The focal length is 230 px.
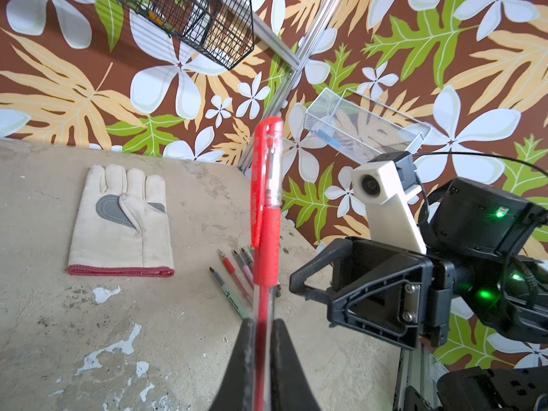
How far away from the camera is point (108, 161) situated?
1.530 feet

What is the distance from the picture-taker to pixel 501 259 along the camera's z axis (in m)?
0.23

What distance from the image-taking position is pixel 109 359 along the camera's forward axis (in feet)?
0.77

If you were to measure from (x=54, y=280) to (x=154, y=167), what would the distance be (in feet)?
1.09

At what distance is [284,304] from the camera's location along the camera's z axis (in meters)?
0.45

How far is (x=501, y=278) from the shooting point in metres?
0.23

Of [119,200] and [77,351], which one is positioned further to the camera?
[119,200]

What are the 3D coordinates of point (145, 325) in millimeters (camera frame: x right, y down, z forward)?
(-159, 138, 277)

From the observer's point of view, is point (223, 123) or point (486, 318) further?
point (223, 123)

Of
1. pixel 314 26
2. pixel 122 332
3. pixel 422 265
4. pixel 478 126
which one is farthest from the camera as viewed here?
pixel 314 26

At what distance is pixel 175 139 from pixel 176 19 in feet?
0.89

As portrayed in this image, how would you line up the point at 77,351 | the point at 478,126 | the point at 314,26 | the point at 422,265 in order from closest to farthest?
the point at 422,265 < the point at 77,351 < the point at 478,126 < the point at 314,26

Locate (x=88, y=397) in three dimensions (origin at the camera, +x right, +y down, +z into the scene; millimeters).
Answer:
(-171, 165, 205)

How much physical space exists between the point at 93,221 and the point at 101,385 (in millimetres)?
207

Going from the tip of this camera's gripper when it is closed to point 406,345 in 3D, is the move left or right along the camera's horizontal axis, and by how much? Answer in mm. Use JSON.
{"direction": "right", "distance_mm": 103}

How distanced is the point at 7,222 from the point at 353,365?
566 mm

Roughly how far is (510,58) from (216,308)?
0.75 m

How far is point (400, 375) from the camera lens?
0.49m

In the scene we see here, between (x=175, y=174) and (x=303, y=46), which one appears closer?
(x=175, y=174)

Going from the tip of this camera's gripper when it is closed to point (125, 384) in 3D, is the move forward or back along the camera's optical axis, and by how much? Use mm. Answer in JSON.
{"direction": "forward", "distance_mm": 132}

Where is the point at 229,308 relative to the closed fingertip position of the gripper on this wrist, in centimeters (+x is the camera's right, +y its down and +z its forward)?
(-6.6, 10.4, 27.2)

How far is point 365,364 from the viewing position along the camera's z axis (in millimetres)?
457

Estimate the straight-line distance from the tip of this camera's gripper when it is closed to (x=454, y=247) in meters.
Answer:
0.23

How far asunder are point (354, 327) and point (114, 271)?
0.30m

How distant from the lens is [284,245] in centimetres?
61.7

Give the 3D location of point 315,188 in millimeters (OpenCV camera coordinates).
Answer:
(136, -52, 772)

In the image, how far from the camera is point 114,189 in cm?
39.5
